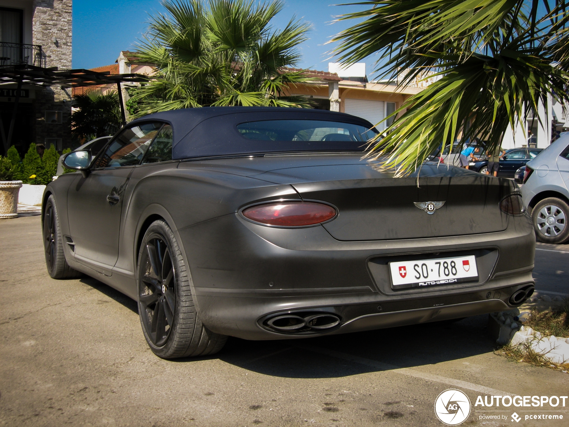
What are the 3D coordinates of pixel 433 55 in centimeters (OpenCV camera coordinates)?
(79, -84, 301)

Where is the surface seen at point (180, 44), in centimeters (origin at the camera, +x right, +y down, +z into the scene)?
(-203, -330, 1107)

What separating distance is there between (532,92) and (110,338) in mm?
2853

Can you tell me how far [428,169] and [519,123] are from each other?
2.20 ft

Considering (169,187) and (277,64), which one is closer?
(169,187)

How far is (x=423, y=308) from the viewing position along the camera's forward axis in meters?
2.78

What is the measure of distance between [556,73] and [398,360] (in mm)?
1783

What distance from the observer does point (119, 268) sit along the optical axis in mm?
3816

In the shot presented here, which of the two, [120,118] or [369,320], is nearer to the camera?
[369,320]

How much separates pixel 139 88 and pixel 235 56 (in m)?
2.08

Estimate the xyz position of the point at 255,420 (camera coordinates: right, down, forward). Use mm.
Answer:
(-126, 902, 2482)

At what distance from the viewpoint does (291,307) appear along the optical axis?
2564 mm

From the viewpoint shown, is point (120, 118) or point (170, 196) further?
point (120, 118)

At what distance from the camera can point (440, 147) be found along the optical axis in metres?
2.92

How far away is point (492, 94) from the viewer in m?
2.85

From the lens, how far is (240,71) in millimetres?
11398

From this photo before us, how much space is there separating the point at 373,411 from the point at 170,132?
2.15 meters

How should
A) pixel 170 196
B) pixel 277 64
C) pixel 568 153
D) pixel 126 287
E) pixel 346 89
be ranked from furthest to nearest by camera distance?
1. pixel 346 89
2. pixel 277 64
3. pixel 568 153
4. pixel 126 287
5. pixel 170 196

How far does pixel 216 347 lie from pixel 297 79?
9.10 metres

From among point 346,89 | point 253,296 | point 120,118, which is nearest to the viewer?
point 253,296

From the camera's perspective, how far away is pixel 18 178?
14.4 metres

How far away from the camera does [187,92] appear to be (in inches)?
434

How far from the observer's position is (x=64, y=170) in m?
10.6
